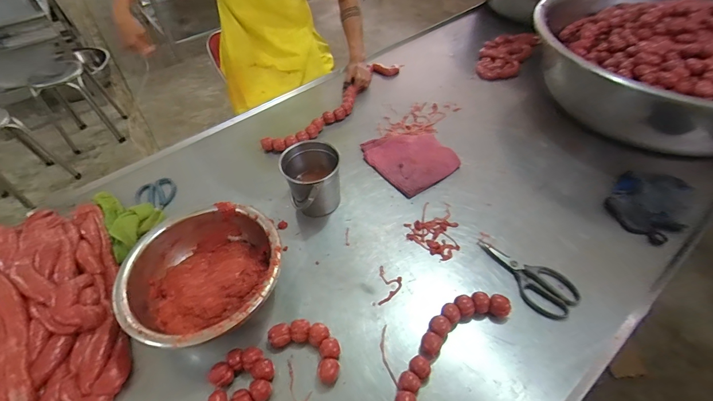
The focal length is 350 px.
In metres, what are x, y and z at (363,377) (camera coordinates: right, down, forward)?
(0.012, 0.297, 0.586)

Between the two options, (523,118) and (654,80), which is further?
(523,118)

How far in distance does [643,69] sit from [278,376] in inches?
38.37

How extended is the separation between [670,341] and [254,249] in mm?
1465

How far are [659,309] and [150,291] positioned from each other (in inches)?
63.45

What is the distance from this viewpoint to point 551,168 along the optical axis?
0.908 metres

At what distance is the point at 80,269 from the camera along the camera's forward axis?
70.3 cm

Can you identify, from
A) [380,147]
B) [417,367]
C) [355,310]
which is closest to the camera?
[417,367]

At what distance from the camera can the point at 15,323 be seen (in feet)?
2.011

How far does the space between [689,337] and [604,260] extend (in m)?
0.933

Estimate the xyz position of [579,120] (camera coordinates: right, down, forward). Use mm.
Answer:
(591, -212, 925)

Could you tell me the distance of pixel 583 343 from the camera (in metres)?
0.596

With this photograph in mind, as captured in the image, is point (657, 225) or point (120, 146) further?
point (120, 146)

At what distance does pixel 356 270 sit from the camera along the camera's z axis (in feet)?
2.344

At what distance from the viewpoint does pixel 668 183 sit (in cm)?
75.3

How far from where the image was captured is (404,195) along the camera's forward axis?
824 mm

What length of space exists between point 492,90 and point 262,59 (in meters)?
0.707

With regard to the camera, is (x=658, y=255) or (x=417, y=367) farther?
(x=658, y=255)

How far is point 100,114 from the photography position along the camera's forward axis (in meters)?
2.015

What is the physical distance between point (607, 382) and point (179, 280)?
1.264 metres

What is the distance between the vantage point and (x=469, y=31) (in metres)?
1.041

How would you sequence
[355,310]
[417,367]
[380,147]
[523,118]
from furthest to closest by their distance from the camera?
[523,118] > [380,147] > [355,310] > [417,367]

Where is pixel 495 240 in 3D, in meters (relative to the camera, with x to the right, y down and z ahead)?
(0.291, 0.085, 0.731)
